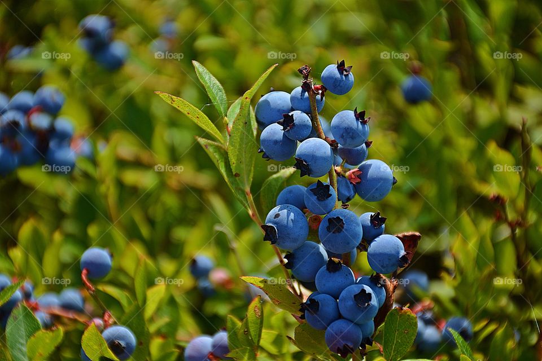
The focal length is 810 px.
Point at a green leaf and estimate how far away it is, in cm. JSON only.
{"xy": [244, 137], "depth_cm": 18.3}
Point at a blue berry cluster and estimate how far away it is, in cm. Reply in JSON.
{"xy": [323, 210], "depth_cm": 17.6}
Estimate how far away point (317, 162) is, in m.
0.17
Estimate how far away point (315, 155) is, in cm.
17.4
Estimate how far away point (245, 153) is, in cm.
18.5
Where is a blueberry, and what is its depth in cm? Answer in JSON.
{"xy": [285, 227], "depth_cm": 17.5}
